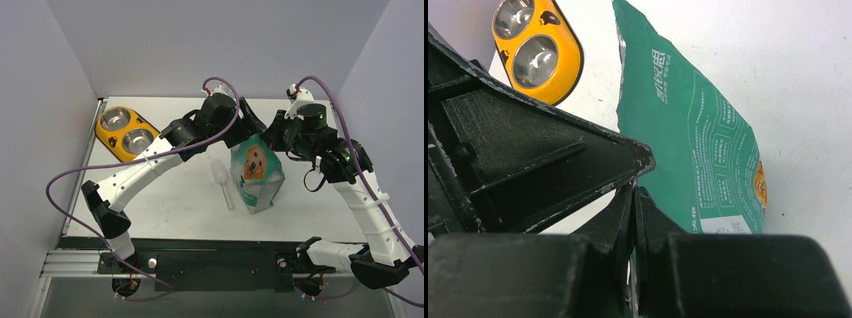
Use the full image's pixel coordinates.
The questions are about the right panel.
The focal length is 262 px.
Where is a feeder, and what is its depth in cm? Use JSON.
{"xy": [560, 79], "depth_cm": 60.0}
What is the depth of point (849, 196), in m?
0.404
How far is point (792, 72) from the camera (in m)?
0.463
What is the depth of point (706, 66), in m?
0.521
